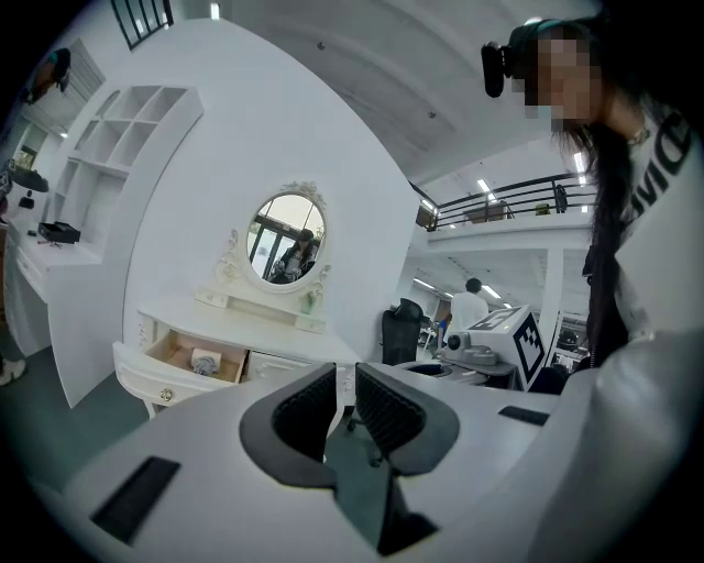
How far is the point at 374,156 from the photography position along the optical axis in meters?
1.115

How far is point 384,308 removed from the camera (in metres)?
1.258

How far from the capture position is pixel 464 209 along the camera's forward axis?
10.223ft

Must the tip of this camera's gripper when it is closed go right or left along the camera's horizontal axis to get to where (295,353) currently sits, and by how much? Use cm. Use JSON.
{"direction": "left", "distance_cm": 22.5}

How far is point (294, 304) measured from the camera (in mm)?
949

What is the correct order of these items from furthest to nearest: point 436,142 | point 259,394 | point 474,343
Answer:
1. point 436,142
2. point 474,343
3. point 259,394

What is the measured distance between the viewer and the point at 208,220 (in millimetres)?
727

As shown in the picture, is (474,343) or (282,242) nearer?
(474,343)

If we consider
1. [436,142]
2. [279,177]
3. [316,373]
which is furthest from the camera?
[436,142]

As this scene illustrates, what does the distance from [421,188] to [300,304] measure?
512.7 cm

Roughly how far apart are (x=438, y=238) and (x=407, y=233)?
8.189ft

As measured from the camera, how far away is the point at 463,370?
5.10 inches

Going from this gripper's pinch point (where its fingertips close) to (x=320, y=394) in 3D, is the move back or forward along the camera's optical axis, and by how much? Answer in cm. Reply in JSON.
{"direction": "back", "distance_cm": 2.4}

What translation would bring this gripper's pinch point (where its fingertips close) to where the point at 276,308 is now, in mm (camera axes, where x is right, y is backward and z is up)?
(-413, -767, -102)

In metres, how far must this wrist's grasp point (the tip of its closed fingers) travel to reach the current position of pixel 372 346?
1.228

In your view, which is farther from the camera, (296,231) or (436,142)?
(436,142)

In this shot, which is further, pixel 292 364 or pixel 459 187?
pixel 459 187

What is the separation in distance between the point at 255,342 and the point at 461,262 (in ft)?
14.330

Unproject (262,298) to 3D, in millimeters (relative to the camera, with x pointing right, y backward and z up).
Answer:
(-489, -871, -101)

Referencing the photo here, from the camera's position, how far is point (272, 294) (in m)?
0.893

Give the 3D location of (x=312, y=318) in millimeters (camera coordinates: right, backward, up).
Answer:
(-205, -912, -213)

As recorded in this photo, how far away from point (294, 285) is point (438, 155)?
5.179 m

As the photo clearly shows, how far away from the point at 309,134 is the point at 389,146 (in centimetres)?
417.2

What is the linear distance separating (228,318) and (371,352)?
1007 mm

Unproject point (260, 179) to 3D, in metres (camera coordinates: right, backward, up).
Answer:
(-0.514, -0.806, 0.583)

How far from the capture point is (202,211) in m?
0.710

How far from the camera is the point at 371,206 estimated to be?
3.681ft
